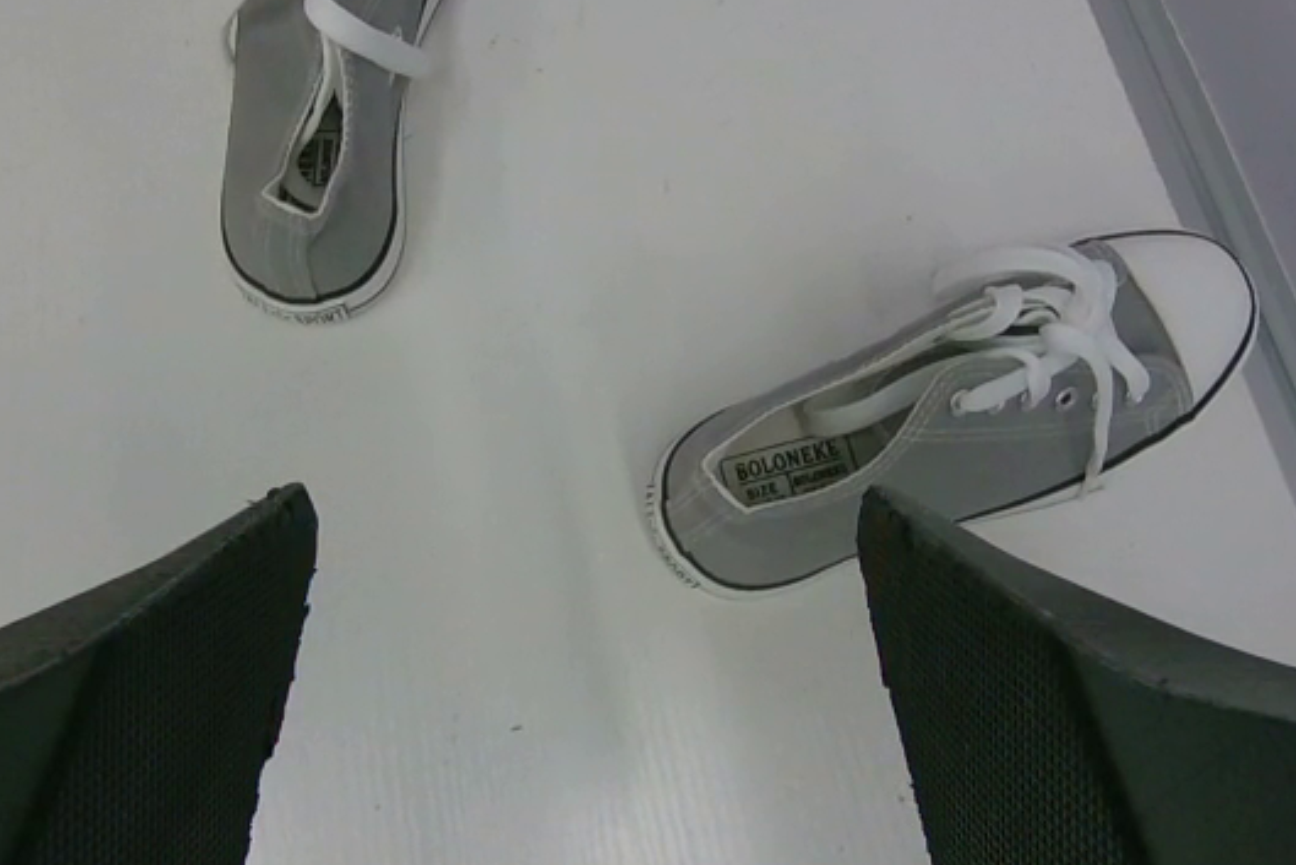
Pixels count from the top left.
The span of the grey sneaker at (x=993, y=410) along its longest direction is 9.6 inches.
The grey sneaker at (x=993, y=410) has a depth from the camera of 12.2 inches.
